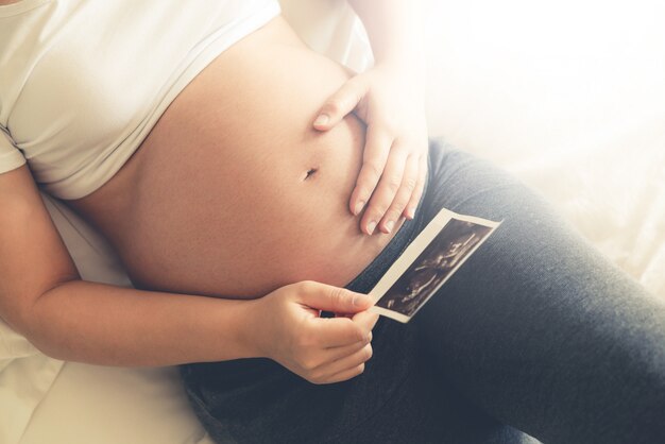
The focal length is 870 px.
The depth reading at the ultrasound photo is 61.0 cm.
